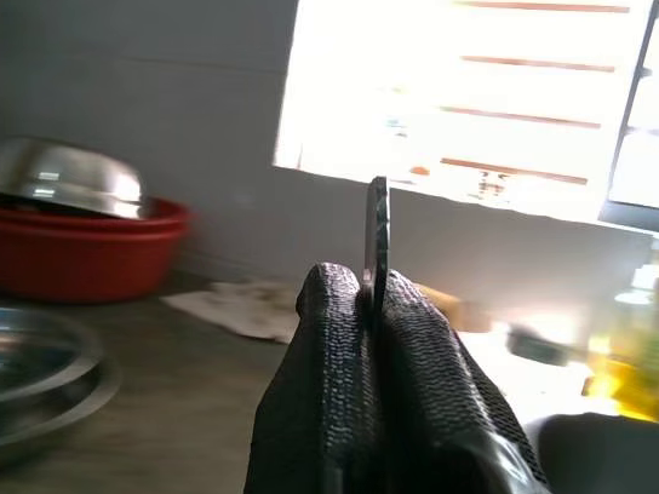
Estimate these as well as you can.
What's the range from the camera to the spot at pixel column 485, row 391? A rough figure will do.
The depth is 6 cm.
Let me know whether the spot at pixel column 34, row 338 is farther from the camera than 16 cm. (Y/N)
Y
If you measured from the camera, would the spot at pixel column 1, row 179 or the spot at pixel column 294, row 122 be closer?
The spot at pixel column 1, row 179.
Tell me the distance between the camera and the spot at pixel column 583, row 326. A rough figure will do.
The depth is 60 cm.
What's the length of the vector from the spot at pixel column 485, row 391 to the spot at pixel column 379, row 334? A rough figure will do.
Looks like 2 cm.
